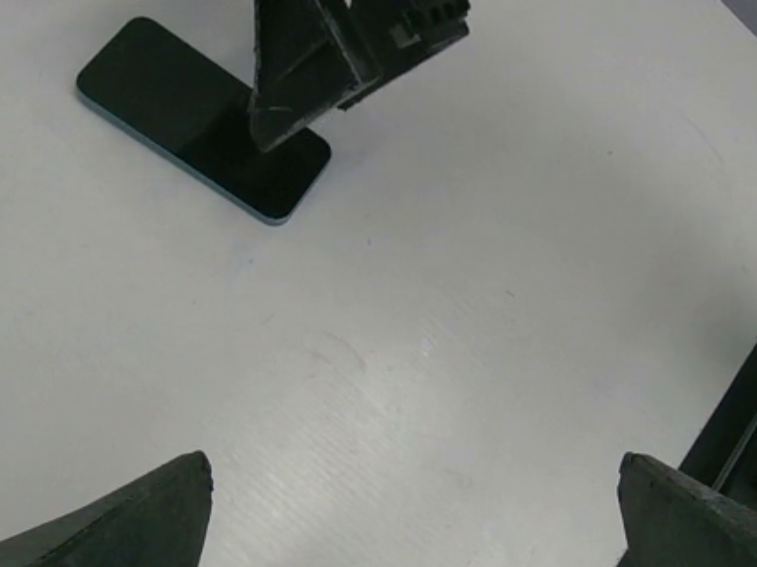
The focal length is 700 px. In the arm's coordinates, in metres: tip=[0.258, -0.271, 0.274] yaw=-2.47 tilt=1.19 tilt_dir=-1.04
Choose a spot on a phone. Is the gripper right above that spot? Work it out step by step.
Phone: pixel (151, 84)
Spot straight below the gripper: (268, 544)
Offset right in the picture ≈ -0.088 m
Offset up in the picture ≈ 0.268 m
Picture right, in the arm's axes = (cos(yaw), sin(yaw)) = (cos(-2.47), sin(-2.47)) = (-0.783, -0.622)
Picture up, in the arm's axes = (-sin(yaw), cos(yaw)) = (0.622, -0.783)
Move = offset right * picture right + offset up * picture up = -0.088 * (-0.783, -0.622) + 0.268 * (0.622, -0.783) = (0.236, -0.155) m
Target = tip + move = (0.258, -0.271) + (0.236, -0.155) = (0.494, -0.426) m
Length of the move = sqrt(0.236^2 + (-0.155)^2) = 0.282 m
Lined up (within 0.02 m)? 0.282 >= 0.02, so no
